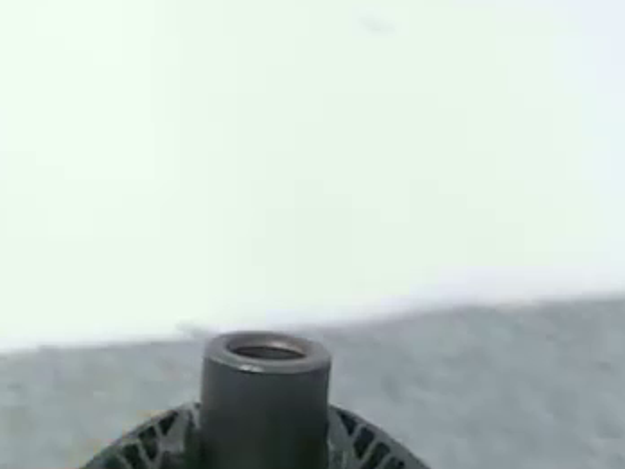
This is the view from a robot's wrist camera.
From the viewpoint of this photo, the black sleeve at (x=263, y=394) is one hundred eleven millimetres away.
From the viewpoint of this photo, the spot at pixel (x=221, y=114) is three hundred forty-two millimetres away.
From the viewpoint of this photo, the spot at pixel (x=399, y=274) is three hundred seventy-seven millimetres away.
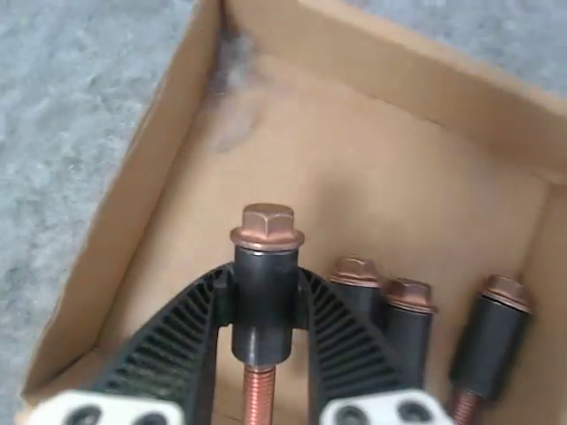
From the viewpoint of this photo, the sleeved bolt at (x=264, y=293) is one hundred eleven millimetres away.
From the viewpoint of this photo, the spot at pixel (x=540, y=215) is one hundred sixty-seven millimetres away.
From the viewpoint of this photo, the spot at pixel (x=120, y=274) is one hundred fifty millimetres away.
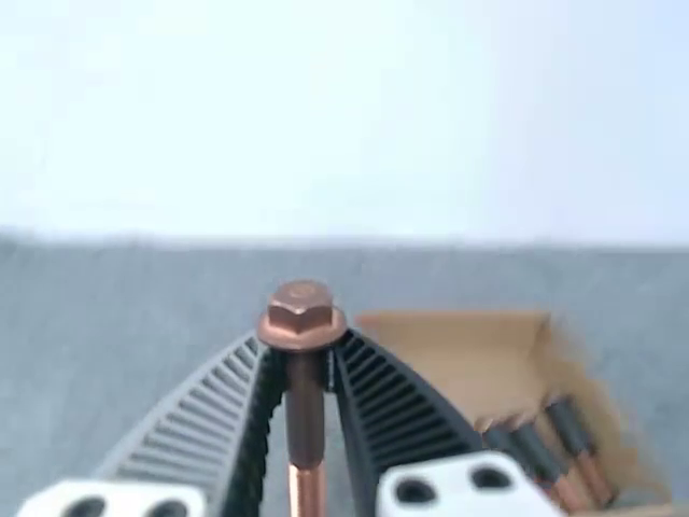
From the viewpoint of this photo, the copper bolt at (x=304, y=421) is one hundred twenty-one millimetres away.
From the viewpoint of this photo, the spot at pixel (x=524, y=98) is four hundred twenty-six millimetres away.
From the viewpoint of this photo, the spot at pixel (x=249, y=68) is three hundred seventy-four millimetres away.
